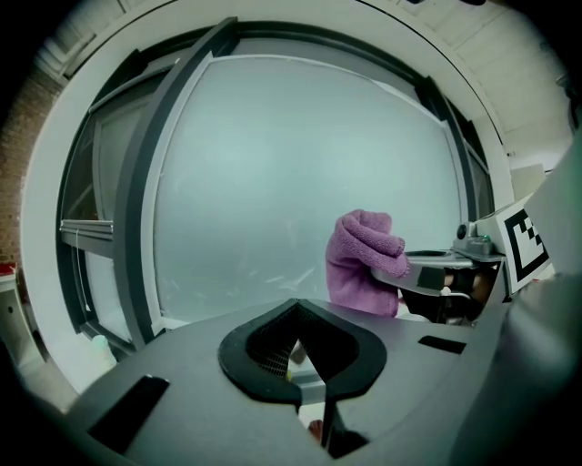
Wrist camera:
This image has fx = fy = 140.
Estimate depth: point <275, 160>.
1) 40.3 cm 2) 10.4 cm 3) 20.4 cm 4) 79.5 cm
1

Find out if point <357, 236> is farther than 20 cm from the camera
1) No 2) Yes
1

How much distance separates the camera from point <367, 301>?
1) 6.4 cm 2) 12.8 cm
2

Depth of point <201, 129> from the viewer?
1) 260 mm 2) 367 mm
2

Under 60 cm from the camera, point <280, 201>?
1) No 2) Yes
2

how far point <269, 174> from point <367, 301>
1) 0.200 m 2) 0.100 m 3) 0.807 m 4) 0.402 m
4

